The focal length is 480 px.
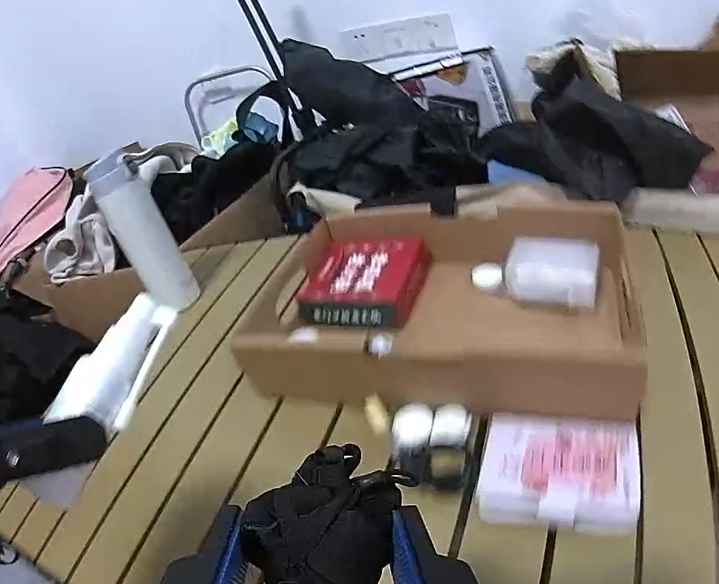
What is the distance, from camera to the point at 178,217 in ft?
2.613

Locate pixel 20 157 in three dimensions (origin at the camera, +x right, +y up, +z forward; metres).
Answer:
(-1.274, 0.604, 1.464)

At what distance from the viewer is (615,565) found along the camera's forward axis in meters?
0.214

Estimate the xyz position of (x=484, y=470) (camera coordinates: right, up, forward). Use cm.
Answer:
(7.9, -10.7, 27.3)

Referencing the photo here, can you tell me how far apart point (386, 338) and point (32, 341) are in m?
0.737

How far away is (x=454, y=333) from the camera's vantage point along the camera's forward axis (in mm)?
412

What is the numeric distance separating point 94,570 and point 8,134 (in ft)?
5.909

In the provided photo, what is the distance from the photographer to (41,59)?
120.8cm

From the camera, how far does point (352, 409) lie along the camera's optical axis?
371 mm

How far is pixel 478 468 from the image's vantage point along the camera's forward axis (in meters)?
0.297

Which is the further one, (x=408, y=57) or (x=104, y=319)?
(x=408, y=57)

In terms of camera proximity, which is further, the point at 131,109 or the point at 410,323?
the point at 131,109

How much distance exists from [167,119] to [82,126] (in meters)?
0.375

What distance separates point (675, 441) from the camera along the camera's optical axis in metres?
0.269

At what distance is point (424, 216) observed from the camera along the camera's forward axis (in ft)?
1.589

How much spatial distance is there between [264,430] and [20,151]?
1.777 metres

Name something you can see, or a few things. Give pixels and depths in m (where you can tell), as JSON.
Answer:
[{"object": "open cardboard tray", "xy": [450, 358], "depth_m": 0.306}, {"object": "clear plastic case", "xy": [550, 269]}, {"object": "small white cap", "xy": [485, 275], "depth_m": 0.452}, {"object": "red box", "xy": [365, 277], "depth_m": 0.464}, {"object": "crumpled black drawstring pouch", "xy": [324, 544], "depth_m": 0.102}]

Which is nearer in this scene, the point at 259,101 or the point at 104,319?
the point at 104,319
